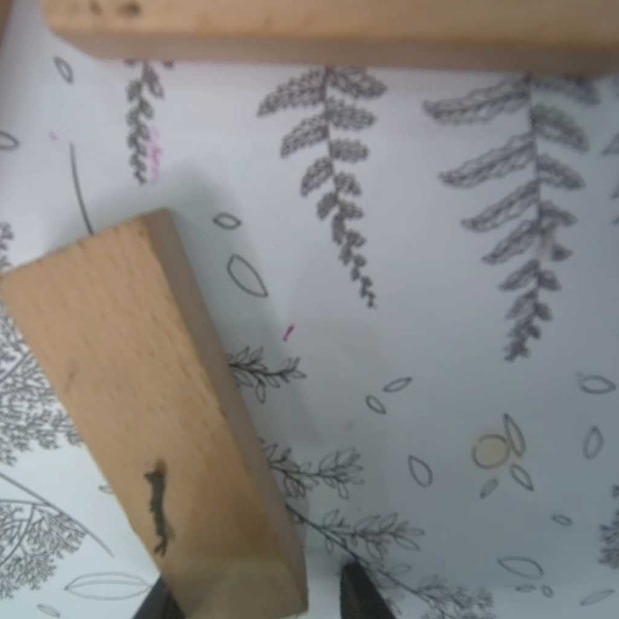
Operator: Relative to my gripper, is the marked tan block near 114,301 on the left or the right?
Robot: left
